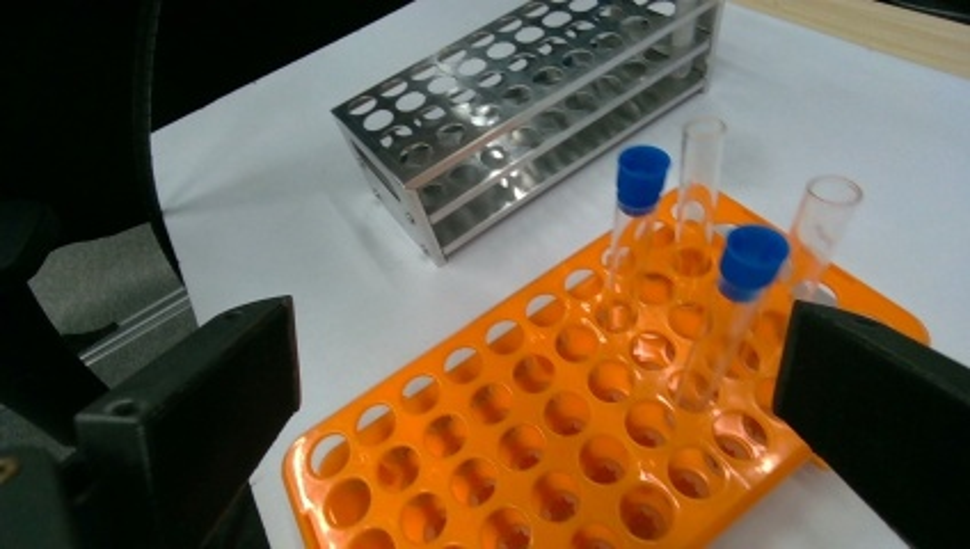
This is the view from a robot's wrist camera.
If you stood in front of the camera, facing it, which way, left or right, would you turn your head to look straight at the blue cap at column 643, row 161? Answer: left
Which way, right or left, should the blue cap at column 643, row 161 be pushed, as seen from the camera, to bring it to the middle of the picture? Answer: left
